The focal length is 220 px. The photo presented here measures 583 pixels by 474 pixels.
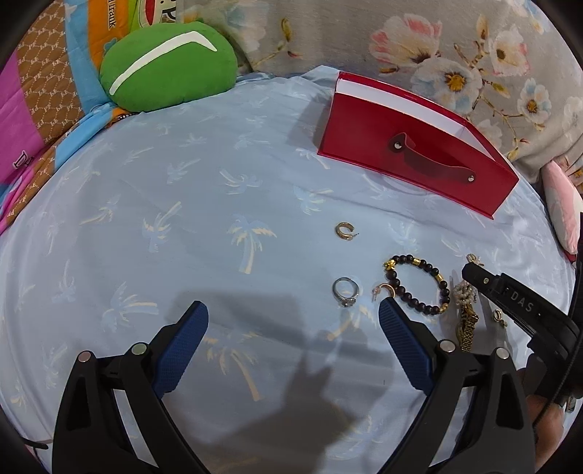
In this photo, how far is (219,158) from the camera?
25.8 centimetres

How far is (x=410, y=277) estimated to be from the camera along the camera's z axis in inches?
7.07

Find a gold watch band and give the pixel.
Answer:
(466, 328)

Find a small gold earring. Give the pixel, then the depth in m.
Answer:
[384,291], 0.168 m

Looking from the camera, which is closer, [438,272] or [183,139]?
[438,272]

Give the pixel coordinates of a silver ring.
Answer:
[345, 292]

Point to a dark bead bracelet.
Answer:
[418, 288]

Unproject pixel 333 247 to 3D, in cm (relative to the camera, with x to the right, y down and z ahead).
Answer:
(3.6, 0.9, 19.0)

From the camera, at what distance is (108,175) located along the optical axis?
0.219 meters

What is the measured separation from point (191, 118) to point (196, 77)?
6.14 inches

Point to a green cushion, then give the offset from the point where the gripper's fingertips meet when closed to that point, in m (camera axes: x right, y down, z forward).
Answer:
[164, 66], offset (-0.275, -0.405, 0.191)

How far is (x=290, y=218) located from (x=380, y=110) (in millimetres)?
172

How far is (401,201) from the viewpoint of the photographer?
0.248 metres

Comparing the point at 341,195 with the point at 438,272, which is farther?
the point at 341,195

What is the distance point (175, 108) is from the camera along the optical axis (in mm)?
370

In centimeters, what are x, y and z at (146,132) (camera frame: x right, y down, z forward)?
(-25.0, -17.9, 29.8)

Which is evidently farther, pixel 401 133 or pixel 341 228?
pixel 401 133

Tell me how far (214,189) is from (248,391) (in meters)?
0.187

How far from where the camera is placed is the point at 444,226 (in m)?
0.231

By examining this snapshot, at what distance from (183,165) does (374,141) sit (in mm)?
241

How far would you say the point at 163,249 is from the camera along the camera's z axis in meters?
0.167

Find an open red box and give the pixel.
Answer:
(415,153)

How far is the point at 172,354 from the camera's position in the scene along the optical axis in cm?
7.0
